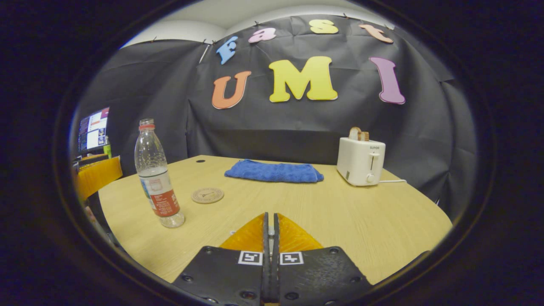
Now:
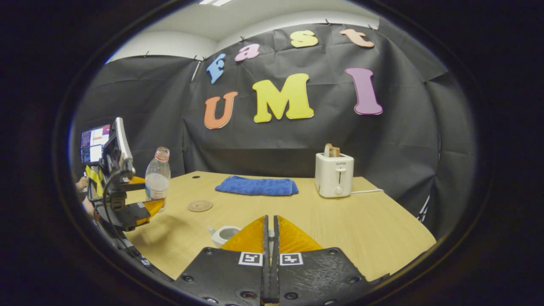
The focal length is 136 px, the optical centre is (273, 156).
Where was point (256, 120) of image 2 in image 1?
[272, 99]
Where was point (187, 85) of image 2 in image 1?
[194, 67]
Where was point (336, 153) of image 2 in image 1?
[365, 137]
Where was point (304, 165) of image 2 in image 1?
[325, 151]
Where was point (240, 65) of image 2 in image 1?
[255, 46]
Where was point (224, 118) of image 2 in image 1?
[234, 97]
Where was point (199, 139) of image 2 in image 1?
[205, 120]
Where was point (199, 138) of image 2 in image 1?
[206, 119]
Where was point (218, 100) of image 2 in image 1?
[229, 80]
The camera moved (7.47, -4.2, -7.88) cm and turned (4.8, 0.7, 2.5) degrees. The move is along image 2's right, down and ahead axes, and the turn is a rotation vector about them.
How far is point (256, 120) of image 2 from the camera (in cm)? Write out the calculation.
Match in image 1: (272, 99)
Lens distortion: too large to triangulate
Depth by eye ≈ 76.4 cm
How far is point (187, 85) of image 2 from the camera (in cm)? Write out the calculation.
Match in image 1: (194, 67)
Lens distortion: too large to triangulate
Depth by eye ≈ 101.1 cm
